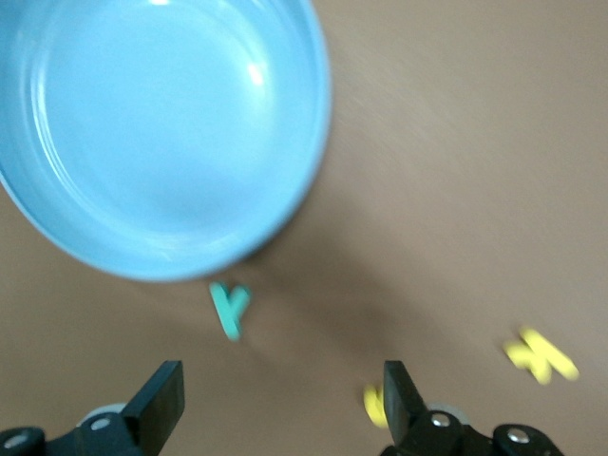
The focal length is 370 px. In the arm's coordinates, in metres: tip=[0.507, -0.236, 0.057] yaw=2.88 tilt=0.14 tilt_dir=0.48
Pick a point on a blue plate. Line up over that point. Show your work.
Blue plate: pixel (162, 123)
Going straight down, the gripper lands at: (301, 311)
Gap right in the image: about -0.080 m
Gap up in the image: about 0.115 m
Image right, in the arm's axes = (cos(yaw), sin(yaw)) = (cos(2.88), sin(2.88)) = (-0.966, 0.259)
Image up, in the arm's axes = (-sin(yaw), cos(yaw)) = (-0.259, -0.966)
Move = gap right * image right + gap up * image up = -0.080 * (-0.966, 0.259) + 0.115 * (-0.259, -0.966) = (0.047, -0.132) m
New position = tip + move = (0.507, -0.236) + (0.047, -0.132) = (0.554, -0.368) m
Length of the move = sqrt(0.047^2 + (-0.132)^2) = 0.140 m
Lined up before the move (within 0.02 m)? 0.140 >= 0.02, so no
